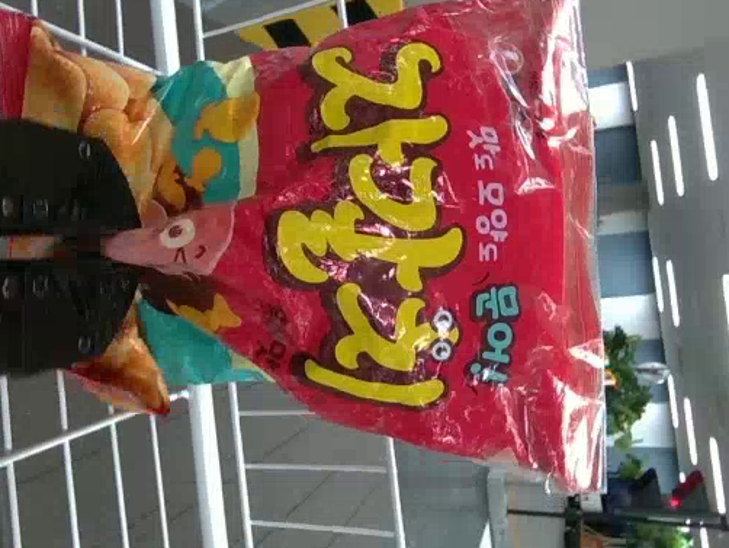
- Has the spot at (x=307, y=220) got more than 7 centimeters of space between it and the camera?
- yes
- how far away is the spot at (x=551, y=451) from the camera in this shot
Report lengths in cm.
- Estimated at 18.6 centimeters.
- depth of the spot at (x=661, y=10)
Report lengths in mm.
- Approximately 1405 millimeters.
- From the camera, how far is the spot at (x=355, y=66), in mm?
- It's 176 millimeters away.
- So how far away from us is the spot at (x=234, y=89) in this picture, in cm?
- Close to 18.7 centimeters.
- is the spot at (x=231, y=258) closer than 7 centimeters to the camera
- no
